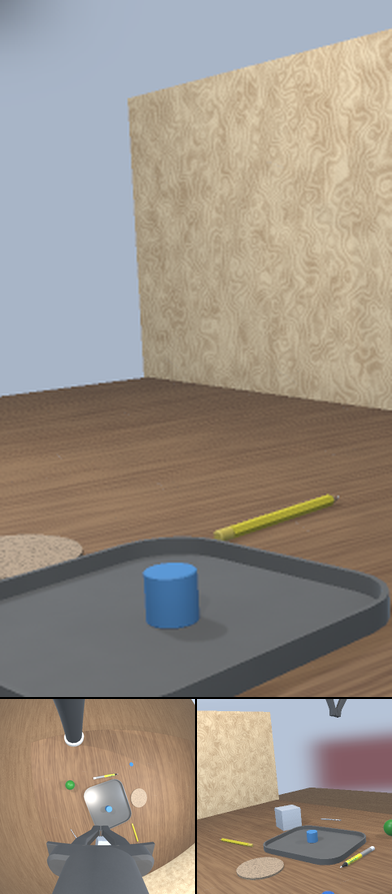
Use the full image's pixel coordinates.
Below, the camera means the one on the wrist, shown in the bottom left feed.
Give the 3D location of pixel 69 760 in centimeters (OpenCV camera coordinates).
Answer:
(-12.5, -15.8, 44.4)

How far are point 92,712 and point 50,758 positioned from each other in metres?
1.379

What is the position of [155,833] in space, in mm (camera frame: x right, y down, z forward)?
(326, 211, 527)

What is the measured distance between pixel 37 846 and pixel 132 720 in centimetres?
237.3

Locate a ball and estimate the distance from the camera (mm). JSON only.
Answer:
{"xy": [70, 784], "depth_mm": 411}

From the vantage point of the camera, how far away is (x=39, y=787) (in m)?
0.428

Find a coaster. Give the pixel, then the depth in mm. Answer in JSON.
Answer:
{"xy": [138, 797], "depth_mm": 497}

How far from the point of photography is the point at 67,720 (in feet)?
0.777

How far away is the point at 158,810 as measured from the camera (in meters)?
0.525

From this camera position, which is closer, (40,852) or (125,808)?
(125,808)

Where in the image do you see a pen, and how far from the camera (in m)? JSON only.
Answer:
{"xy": [104, 776], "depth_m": 0.462}

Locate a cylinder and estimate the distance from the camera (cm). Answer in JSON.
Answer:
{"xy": [108, 808], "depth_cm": 45.0}

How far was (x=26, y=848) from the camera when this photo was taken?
3.898 feet

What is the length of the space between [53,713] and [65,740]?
134.0 cm

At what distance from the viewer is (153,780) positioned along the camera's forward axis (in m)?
0.512

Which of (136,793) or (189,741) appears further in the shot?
(189,741)

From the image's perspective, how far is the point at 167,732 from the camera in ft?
4.865

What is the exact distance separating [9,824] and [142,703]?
302.8cm

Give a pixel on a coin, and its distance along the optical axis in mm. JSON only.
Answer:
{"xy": [131, 764], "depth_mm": 487}

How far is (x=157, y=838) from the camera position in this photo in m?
0.533

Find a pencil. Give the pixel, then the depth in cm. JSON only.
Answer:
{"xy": [135, 832], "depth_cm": 49.7}

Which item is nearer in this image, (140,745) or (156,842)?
(140,745)

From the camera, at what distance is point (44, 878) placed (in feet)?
4.043
